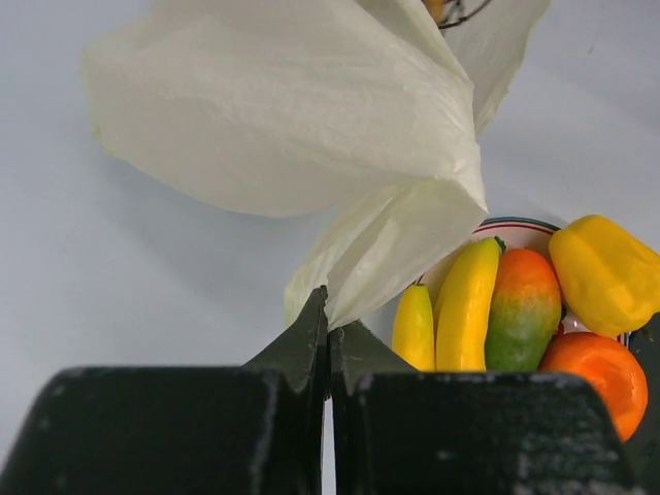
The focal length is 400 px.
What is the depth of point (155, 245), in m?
0.37
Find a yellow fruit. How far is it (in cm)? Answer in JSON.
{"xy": [414, 320], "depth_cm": 30.7}
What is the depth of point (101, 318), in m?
0.36
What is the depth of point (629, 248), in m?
0.28
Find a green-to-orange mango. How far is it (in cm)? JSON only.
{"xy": [526, 304], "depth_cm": 30.1}
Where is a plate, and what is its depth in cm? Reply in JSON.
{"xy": [519, 232], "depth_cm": 34.3}
